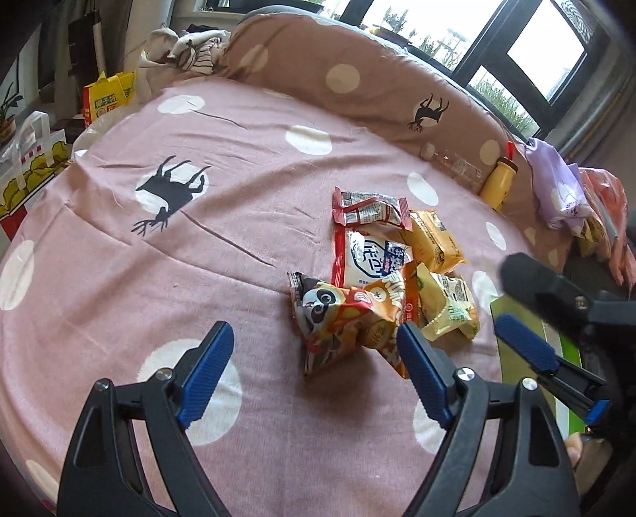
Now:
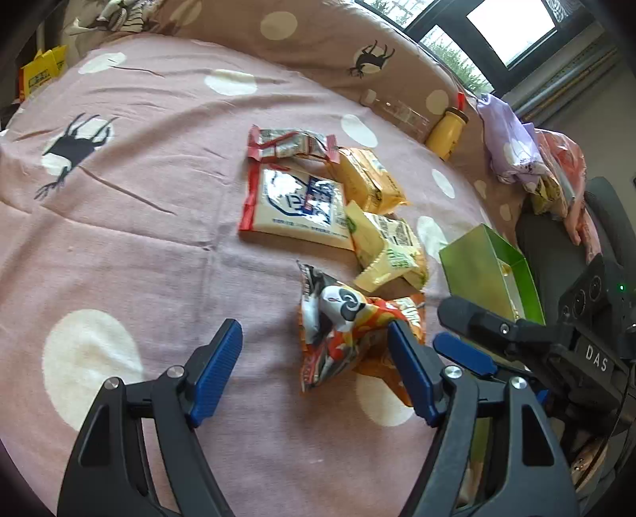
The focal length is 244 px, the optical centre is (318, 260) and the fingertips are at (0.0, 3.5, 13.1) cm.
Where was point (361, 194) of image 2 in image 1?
[427, 255]
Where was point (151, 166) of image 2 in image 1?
[249, 219]
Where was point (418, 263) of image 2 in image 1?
[471, 316]
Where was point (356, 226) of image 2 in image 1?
[423, 284]
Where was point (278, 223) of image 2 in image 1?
[363, 284]
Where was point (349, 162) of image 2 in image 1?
[418, 226]
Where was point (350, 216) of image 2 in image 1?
[419, 276]
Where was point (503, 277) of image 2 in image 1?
[543, 327]
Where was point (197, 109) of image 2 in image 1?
[285, 169]
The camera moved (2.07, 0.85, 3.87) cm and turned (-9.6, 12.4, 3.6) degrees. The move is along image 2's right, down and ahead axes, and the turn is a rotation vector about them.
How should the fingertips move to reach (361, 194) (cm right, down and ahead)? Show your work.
Match in image 1: (427, 255)
Lens distortion: too large to triangulate
Estimated depth ≈ 22.3 cm
Right of the camera ≈ 4.1 cm
Down from the camera ≈ -6.2 cm
Offset = (right, down, depth) − fingertips = (4.1, -6.2, 22.3) − (0.0, 3.5, 13.1) = (4.1, -9.7, 9.2) cm
If I closed now, would that point be between the fingertips? no
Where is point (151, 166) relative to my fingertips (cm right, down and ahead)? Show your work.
Match in image 1: (249, 219)
Lens distortion: too large to triangulate
Estimated depth ≈ 14.4 cm
Right of the camera ≈ -12.8 cm
Down from the camera ≈ -7.2 cm
Offset = (right, down, depth) − fingertips = (-12.8, -7.2, 14.4) − (0.0, 3.5, 13.1) = (-12.8, -10.7, 1.3) cm
If I closed now, would that point be between the fingertips? no
